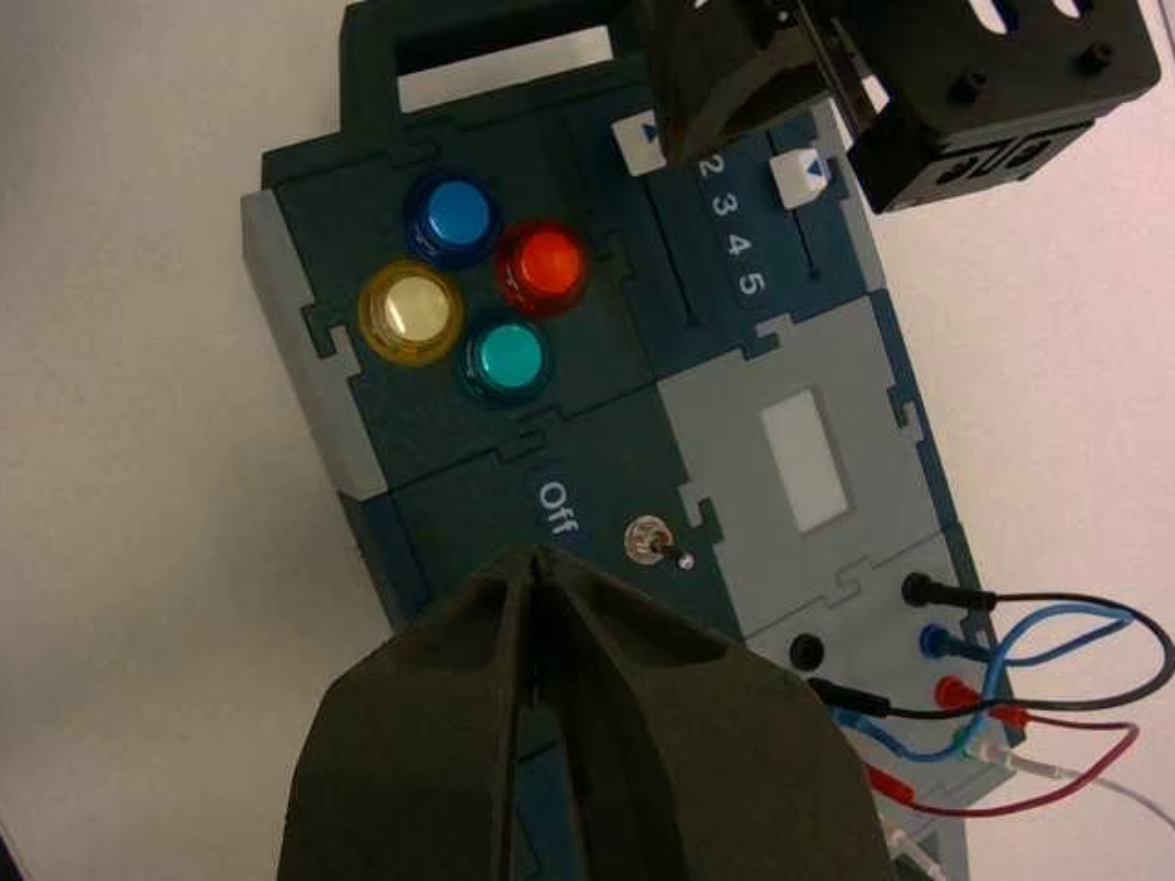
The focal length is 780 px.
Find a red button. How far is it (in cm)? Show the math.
Position in the image: (540, 252)
Opposite edges: (543, 223), (543, 316)
Apparent size = 316 - 223 = 93 px
Real size ≈ 3.0 cm
Depth = focal length · real size / apparent size = 780 · 3.0 / 93 = 25.2 cm
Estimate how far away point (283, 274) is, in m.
0.238
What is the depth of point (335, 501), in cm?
32.7
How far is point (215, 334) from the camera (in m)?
0.315
